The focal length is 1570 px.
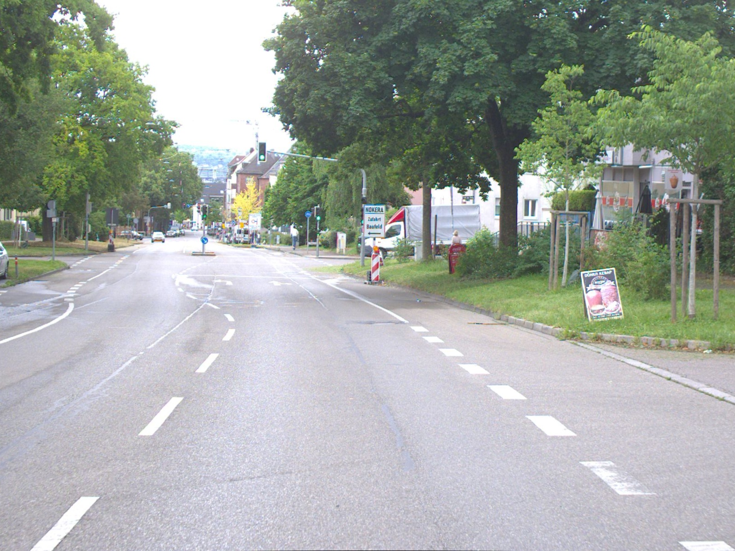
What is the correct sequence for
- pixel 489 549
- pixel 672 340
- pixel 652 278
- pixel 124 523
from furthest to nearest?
pixel 652 278, pixel 672 340, pixel 124 523, pixel 489 549

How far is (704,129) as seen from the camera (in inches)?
934

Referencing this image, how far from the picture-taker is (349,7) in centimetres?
4251

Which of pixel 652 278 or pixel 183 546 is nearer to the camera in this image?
pixel 183 546

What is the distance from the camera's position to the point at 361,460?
11.4 metres

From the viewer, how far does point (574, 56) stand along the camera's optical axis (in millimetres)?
41550

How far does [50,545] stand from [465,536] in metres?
2.18

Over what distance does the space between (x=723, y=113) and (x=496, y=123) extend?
86.9ft

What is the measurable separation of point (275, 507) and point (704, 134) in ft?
51.5

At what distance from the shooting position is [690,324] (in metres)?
24.1

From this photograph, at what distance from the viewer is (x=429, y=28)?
44314 millimetres

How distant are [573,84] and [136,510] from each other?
27440mm

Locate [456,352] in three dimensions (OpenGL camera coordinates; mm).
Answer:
(1255, -1081, -22114)

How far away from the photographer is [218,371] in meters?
18.8

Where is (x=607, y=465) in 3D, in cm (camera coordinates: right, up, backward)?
(169, -133, -1106)

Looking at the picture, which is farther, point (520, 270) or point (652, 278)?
point (520, 270)

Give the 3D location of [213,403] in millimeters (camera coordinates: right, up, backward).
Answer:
(-1479, -1221, -15156)

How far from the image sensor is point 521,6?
134 ft

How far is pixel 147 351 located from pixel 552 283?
18.2 metres

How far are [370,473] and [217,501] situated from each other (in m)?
1.56

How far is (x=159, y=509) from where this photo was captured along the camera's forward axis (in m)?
9.29

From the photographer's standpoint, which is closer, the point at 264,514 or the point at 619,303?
the point at 264,514

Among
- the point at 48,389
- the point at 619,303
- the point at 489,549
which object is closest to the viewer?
the point at 489,549
